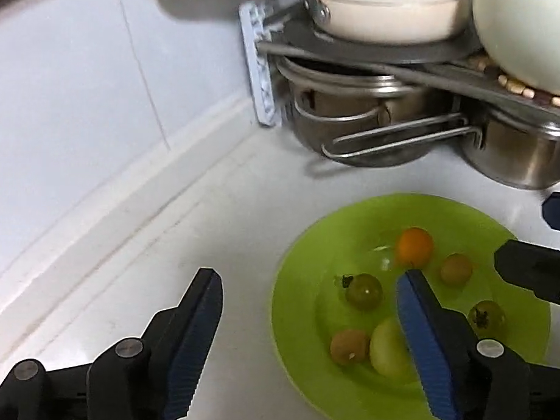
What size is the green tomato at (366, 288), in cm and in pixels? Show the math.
Actual span ≈ 2.8 cm
Endpoints: (357, 309), (373, 276)
Span in pixels = √((373 − 357)² + (309 − 276)²) = 37 px
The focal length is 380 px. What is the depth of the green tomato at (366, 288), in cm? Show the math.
Distance = focal length × actual span ÷ span in pixels = 380 × 2.8 ÷ 37 = 28.8 cm
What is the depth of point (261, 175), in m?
0.417
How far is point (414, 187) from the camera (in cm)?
38.1
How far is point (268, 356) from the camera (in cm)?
26.0
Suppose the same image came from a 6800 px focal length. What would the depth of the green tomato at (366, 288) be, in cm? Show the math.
Distance = focal length × actual span ÷ span in pixels = 6800 × 2.8 ÷ 37 = 514.6 cm
